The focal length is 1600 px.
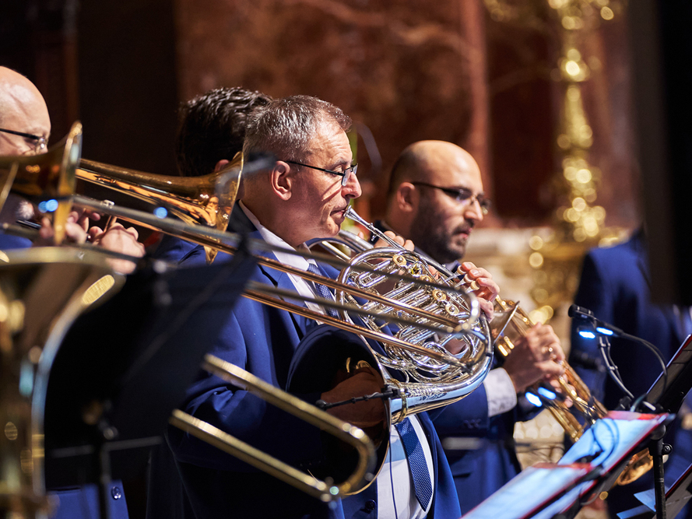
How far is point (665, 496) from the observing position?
4.45m

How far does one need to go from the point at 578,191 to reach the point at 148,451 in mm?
9122

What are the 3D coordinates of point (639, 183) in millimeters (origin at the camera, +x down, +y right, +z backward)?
(-178, 683, -3726)

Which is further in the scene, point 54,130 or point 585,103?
point 585,103

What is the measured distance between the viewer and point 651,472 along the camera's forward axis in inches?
278

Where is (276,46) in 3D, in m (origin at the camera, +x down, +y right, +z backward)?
(-1.42, -0.46, -10.65)

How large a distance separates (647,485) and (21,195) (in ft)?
14.4

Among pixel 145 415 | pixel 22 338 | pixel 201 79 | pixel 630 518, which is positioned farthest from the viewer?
pixel 201 79

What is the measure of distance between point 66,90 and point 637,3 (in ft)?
24.4

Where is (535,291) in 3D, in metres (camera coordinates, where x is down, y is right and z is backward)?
(0.23, 1.36, -11.54)

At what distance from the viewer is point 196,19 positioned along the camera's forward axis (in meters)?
10.1

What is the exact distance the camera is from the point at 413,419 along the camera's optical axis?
16.9ft

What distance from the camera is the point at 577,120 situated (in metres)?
12.1

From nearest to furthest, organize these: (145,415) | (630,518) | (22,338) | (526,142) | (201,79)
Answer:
(22,338) < (145,415) < (630,518) < (201,79) < (526,142)

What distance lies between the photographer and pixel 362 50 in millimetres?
11196

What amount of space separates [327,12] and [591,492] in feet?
25.2

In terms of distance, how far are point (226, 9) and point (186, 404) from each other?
6.30m

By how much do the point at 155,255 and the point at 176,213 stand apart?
65 cm

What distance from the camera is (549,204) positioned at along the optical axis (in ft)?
42.5

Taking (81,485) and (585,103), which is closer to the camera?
(81,485)

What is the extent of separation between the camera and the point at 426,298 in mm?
5497

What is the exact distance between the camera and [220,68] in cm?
1021

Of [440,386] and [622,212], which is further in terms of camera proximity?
[622,212]
